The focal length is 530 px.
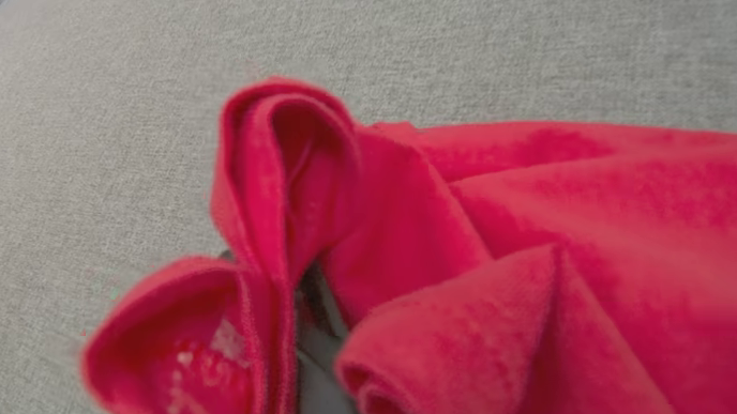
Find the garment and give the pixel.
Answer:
[269, 303]

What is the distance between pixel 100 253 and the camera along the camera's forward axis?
0.758ft

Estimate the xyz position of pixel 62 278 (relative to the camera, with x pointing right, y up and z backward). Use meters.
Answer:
(-0.146, -0.036, -0.232)

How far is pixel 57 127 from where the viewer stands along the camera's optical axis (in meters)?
0.302

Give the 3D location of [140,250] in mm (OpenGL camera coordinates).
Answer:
(-99, -20, -220)

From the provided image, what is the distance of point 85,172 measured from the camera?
0.878ft

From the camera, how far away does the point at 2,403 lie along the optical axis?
210 millimetres

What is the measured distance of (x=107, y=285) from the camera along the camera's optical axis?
0.715 feet

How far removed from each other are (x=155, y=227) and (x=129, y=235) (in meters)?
0.017

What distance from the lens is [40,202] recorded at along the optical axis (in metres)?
0.273

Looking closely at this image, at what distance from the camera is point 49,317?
0.731 feet

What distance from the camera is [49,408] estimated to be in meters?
0.198

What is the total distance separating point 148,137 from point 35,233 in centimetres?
8.7
